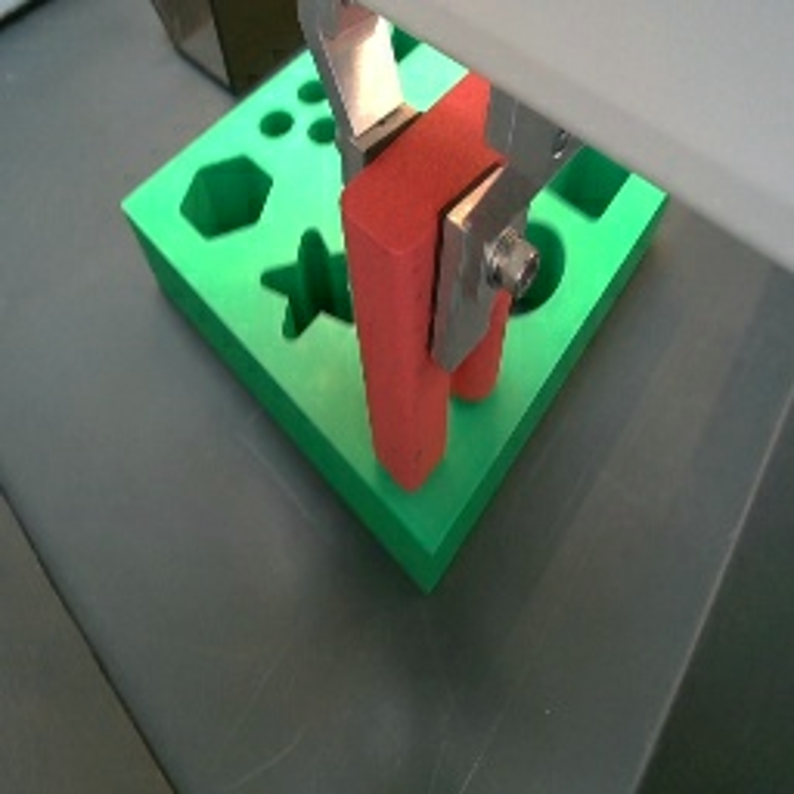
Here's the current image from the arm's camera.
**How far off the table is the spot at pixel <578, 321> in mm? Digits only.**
50

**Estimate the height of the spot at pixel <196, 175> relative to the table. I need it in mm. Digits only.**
49

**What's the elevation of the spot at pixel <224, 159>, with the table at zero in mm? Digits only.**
50

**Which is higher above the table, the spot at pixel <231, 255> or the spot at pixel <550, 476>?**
spot at pixel <231, 255>

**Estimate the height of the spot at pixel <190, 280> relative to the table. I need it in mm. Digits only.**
50

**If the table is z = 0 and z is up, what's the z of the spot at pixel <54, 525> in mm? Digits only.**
0

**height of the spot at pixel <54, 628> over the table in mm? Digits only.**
16

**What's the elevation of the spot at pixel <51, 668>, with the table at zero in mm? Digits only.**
22

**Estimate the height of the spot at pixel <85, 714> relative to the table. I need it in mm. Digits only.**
20

